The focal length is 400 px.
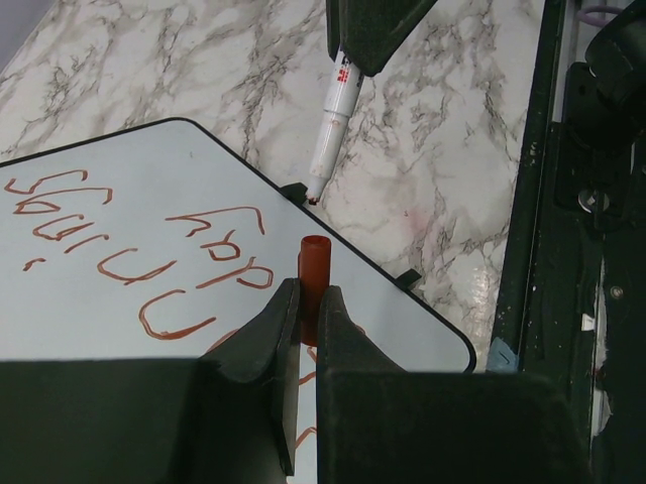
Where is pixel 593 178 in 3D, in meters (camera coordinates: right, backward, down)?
(0.284, -0.416, -0.072)

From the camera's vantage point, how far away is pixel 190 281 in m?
0.315

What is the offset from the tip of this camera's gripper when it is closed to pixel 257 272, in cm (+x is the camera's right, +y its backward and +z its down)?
(-5.1, -18.6, 0.3)

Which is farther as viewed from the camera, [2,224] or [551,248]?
[551,248]

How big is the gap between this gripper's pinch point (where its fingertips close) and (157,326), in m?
0.181

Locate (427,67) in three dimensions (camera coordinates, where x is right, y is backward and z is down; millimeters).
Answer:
(129, -499, -229)

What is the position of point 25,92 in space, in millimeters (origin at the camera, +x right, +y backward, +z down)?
(-417, -544, -215)

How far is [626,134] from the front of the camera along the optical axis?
1.291ft

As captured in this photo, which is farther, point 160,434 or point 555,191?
point 555,191

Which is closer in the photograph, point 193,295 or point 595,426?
point 193,295

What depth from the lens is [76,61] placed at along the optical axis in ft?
1.831

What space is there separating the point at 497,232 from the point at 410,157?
12.6 centimetres

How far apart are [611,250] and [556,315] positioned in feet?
0.294

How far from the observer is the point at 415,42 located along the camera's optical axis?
0.516 metres

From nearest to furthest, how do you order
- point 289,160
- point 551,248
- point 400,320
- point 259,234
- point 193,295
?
1. point 193,295
2. point 400,320
3. point 259,234
4. point 551,248
5. point 289,160

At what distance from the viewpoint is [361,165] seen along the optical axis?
17.85 inches

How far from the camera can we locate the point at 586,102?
45.4cm

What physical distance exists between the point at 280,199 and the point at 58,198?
198 mm

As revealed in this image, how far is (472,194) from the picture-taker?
42.9 cm

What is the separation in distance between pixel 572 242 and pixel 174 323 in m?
0.385

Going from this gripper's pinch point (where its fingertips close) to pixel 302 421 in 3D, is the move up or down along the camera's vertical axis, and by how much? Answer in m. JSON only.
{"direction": "down", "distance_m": 0.097}

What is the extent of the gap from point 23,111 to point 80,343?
43.9 centimetres

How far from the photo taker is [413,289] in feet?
1.297

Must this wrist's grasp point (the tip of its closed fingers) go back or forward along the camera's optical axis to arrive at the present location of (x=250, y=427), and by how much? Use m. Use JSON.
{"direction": "back", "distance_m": 0.095}

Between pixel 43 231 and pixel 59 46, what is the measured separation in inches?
16.25

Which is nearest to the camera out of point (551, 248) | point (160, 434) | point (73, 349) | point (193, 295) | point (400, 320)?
point (160, 434)

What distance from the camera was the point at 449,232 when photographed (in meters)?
0.415
